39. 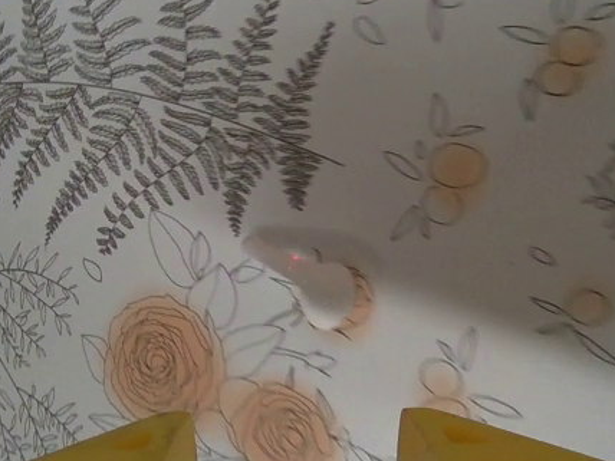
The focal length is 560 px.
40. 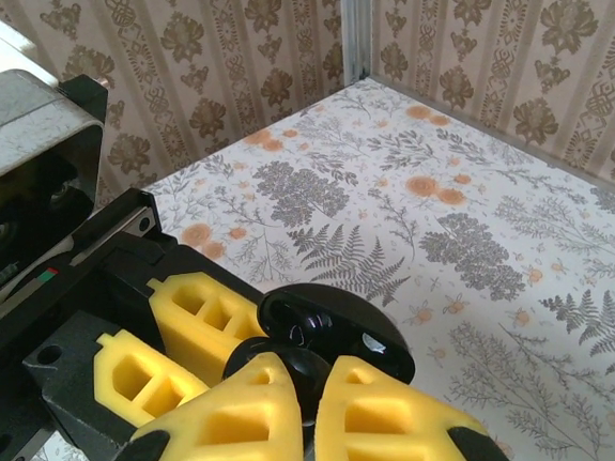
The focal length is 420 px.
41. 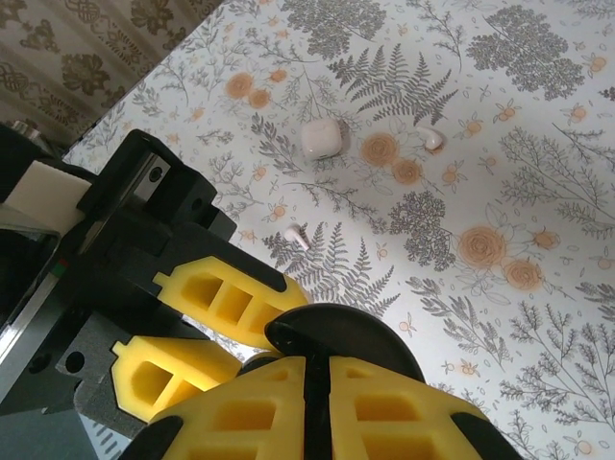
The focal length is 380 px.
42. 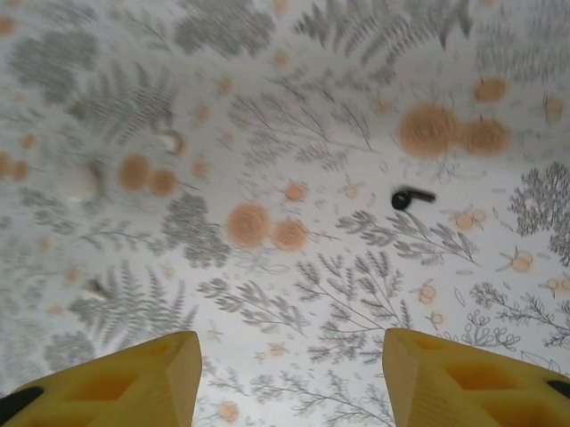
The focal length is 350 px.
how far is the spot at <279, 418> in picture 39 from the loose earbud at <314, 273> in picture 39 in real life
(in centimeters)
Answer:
4.0 cm
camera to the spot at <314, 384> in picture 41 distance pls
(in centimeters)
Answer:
9.1 cm
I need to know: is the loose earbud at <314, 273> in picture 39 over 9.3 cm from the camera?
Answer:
yes
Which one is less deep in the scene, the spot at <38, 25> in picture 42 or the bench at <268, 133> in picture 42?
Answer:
the bench at <268, 133> in picture 42
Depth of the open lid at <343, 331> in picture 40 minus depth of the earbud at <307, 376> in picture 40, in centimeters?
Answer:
3.4 cm
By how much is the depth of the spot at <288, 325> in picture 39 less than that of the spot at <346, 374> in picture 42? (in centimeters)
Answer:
12.4 cm
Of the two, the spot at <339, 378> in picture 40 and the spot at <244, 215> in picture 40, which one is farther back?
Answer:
the spot at <244, 215> in picture 40
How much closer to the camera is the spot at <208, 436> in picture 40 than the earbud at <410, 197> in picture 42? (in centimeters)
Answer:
21.1 cm
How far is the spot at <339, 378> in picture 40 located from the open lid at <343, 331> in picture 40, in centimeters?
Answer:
3.6 cm
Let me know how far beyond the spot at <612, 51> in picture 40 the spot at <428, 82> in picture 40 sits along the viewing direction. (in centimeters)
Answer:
25.0 cm
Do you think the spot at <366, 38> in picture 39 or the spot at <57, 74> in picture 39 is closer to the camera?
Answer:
the spot at <366, 38> in picture 39
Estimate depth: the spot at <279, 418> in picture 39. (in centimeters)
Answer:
15.0 cm
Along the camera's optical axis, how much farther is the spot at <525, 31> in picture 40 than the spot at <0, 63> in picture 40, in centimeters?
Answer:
44.2 cm
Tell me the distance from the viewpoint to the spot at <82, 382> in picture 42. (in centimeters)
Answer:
6.7 cm
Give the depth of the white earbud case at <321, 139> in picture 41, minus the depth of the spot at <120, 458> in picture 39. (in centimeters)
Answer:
34.1 cm
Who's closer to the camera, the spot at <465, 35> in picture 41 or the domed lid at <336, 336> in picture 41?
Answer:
the domed lid at <336, 336> in picture 41
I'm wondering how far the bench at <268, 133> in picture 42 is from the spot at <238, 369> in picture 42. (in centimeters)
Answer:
21.4 cm
